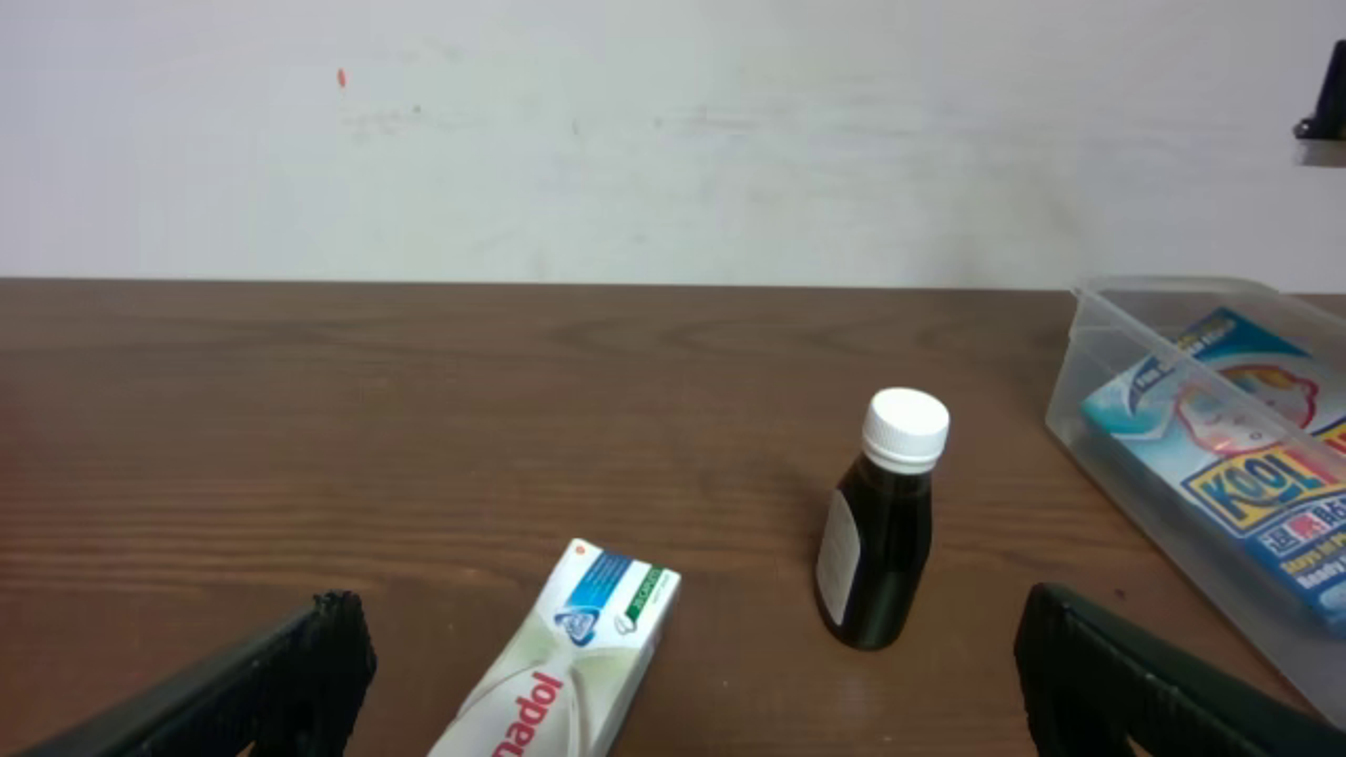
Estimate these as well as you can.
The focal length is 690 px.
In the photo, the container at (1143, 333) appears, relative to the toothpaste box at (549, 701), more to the right.
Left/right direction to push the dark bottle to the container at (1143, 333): right.
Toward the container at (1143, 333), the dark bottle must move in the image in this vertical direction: up.
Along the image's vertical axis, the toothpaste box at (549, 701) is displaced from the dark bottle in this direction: down.
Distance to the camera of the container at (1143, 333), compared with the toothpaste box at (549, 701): farther.
